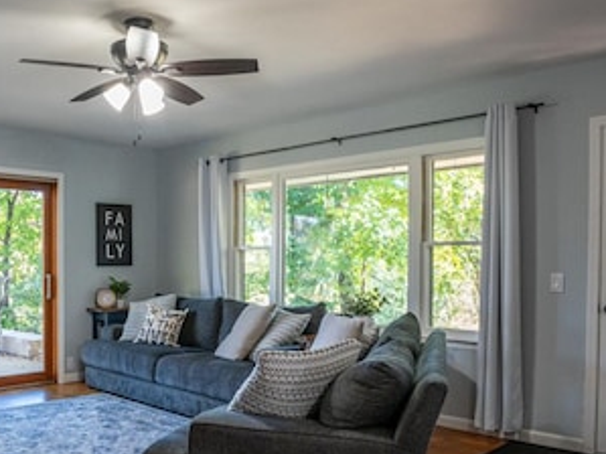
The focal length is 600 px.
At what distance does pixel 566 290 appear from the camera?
447cm

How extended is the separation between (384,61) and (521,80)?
1.09 m

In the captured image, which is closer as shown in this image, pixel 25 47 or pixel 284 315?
pixel 25 47

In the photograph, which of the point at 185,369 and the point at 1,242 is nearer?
the point at 185,369

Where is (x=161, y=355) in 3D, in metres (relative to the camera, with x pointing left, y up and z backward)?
(1.19, -1.08, -4.90)

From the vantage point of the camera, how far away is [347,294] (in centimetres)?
536

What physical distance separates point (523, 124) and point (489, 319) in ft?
4.48

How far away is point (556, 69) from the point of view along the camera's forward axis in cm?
459

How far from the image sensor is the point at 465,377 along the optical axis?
15.6ft

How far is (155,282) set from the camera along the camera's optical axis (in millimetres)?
6748

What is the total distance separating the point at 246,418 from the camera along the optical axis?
2.43m

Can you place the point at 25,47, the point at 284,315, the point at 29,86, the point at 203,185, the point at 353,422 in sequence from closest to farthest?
the point at 353,422 < the point at 25,47 < the point at 29,86 < the point at 284,315 < the point at 203,185

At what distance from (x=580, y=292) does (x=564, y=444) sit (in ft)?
3.31

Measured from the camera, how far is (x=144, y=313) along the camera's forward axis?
5618 mm

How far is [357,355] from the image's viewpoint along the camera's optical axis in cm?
265

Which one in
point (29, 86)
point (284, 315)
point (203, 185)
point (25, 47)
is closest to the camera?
point (25, 47)

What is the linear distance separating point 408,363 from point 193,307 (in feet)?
10.6

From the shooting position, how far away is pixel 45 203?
582 centimetres

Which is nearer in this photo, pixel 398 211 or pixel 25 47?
pixel 25 47

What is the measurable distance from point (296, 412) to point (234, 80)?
264 centimetres

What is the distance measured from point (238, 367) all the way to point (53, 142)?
3.08m

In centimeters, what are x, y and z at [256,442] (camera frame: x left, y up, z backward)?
(19, -85, -233)

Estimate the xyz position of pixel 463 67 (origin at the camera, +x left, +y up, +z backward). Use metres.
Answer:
(-1.00, 1.03, -4.46)
